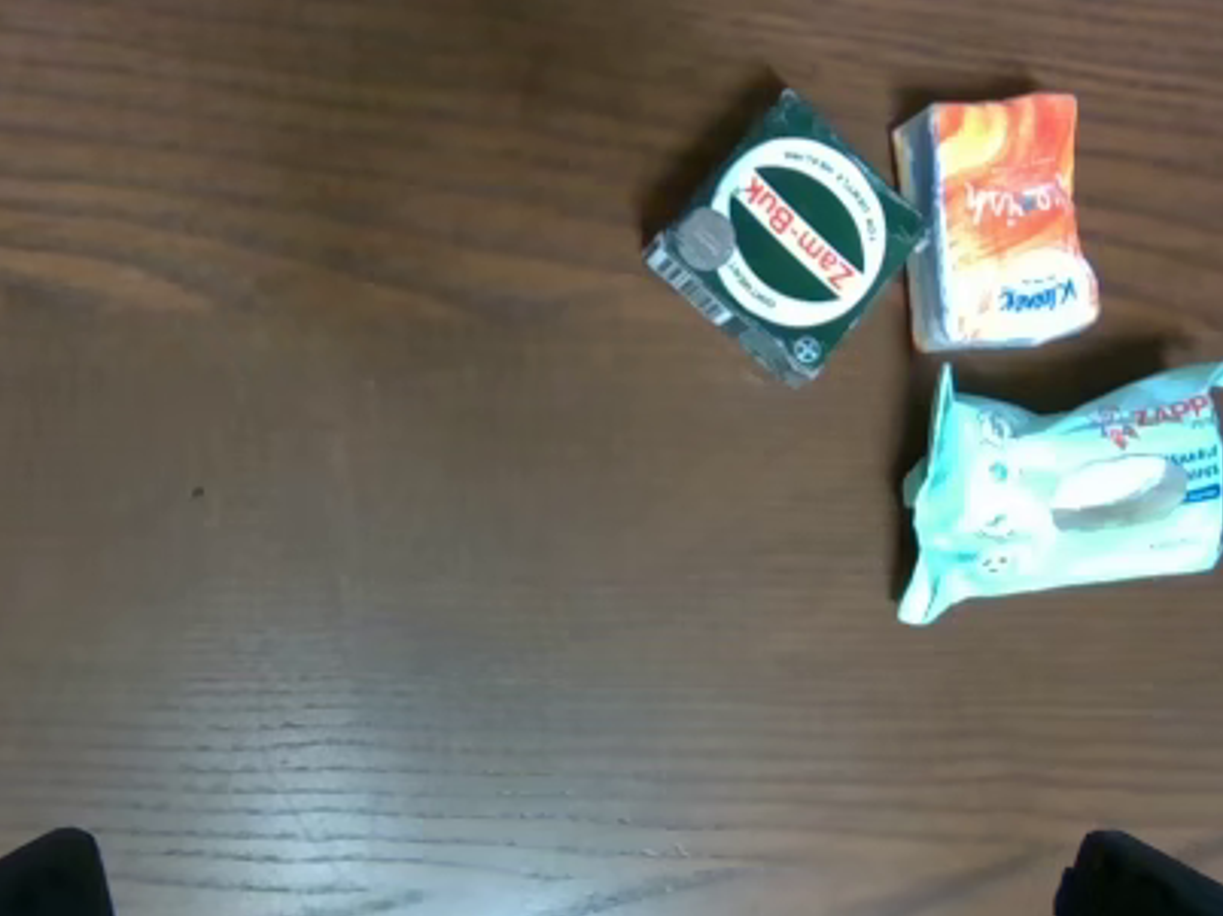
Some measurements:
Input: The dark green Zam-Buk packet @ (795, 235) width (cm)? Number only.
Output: 6.2
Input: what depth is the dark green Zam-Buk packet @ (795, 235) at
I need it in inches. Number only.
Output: 11.7
